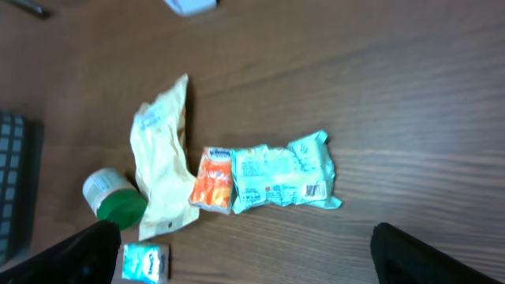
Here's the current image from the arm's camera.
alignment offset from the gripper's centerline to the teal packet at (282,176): 3.5 centimetres to the right, 8.3 centimetres down
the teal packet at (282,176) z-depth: 28.4 centimetres
